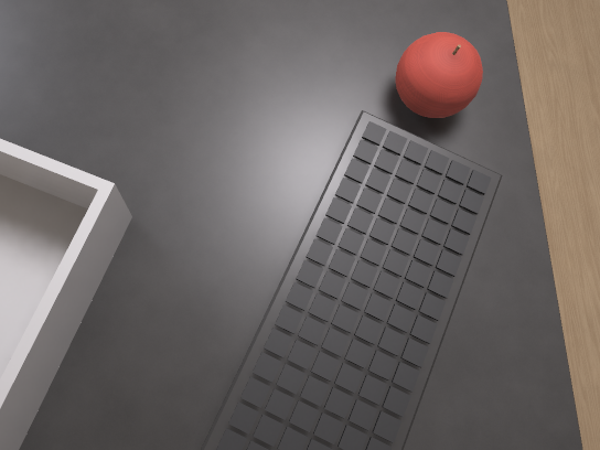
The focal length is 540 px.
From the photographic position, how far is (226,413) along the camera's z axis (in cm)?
37.9

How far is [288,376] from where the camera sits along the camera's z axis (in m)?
0.389

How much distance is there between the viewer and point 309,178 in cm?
45.3

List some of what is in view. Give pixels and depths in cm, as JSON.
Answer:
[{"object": "keyboard", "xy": [356, 317], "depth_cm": 40.8}]

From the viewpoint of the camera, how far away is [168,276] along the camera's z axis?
41.3 centimetres

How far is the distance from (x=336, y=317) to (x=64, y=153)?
254 mm

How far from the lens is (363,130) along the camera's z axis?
45.6 cm

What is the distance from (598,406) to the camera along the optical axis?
1204 millimetres

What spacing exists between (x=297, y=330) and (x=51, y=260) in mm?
194

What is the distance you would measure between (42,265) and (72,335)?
6.0cm

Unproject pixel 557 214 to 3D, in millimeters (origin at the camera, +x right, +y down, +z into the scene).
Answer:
(609, -25, 1321)

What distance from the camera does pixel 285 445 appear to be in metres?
0.376

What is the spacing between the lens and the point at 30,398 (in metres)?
0.349

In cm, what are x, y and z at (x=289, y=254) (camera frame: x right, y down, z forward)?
(-0.9, 2.3, 43.2)
